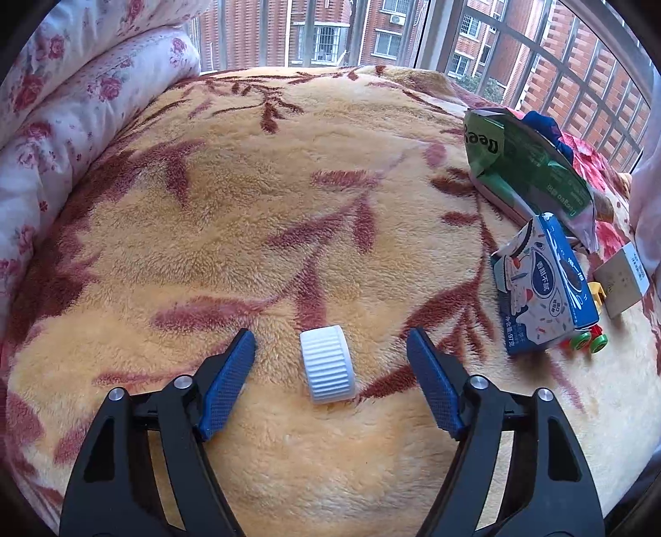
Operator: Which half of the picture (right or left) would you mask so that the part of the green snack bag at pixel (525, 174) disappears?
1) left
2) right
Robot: 2
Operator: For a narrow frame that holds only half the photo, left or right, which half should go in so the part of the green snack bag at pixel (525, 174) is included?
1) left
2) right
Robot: 2
